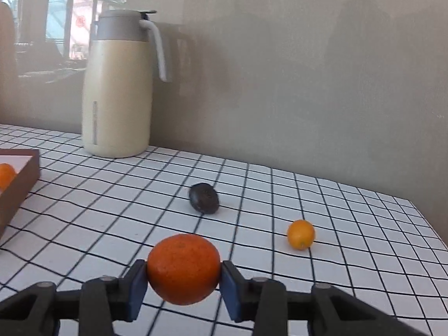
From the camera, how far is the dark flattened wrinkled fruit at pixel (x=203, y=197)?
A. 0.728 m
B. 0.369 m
B. 0.369 m
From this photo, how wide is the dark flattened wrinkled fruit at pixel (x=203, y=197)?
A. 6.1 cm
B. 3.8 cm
B. 3.8 cm
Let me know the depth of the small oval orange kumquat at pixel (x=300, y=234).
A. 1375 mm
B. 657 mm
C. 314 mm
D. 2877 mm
C. 314 mm
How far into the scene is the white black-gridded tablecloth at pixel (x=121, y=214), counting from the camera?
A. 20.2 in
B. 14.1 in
B. 14.1 in
